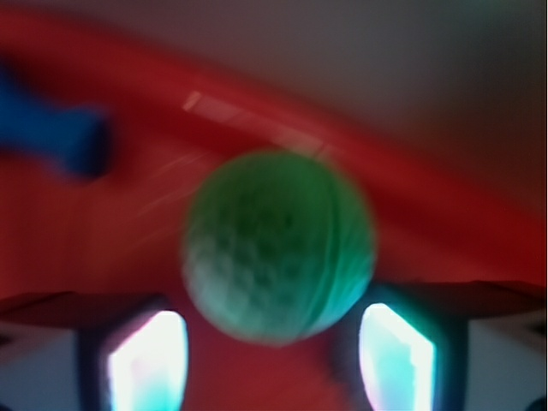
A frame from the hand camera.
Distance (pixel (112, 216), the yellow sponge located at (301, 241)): no yellow sponge visible
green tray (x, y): green tray not visible
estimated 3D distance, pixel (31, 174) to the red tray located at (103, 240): 1.3 inches
